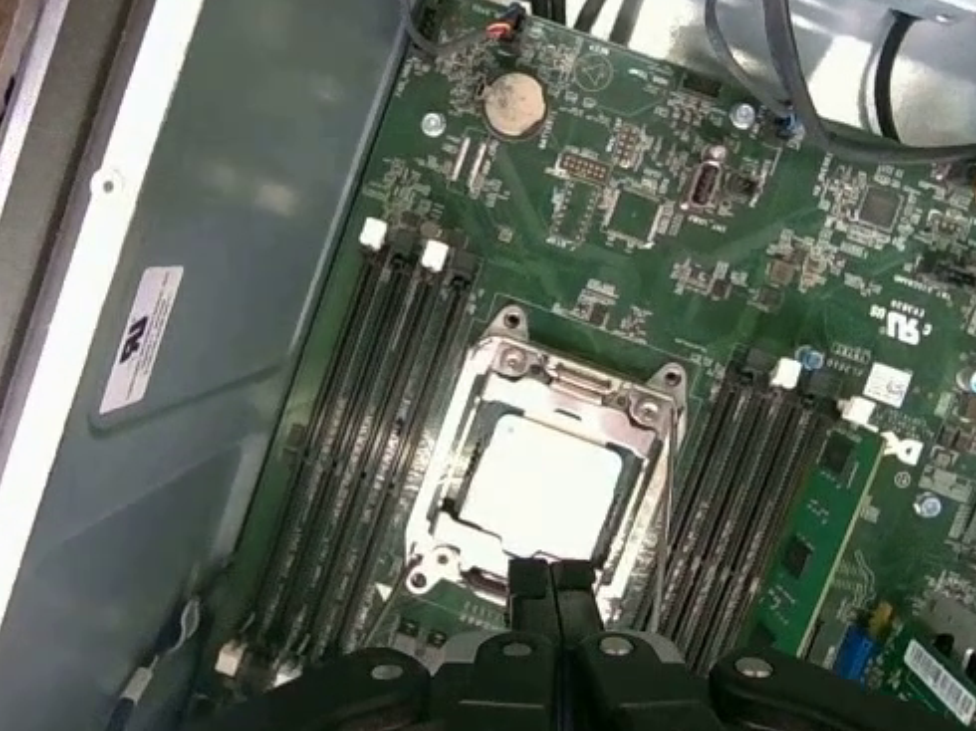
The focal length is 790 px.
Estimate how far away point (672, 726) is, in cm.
9.2
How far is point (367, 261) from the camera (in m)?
0.260
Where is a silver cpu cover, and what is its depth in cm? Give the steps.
Position in the image: (552, 455)
Edges: (438, 441), (657, 514)
Size in the image = sqrt((657 - 438)**2 + (514 - 441)**2) = 231 px
Actual size ~ 7.6 cm
Distance = focal length * actual size / size in the image = 790 * 7.6 / 231 = 26.0 cm
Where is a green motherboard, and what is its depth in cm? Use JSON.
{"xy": [570, 190], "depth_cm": 26.0}
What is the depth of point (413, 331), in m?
0.262
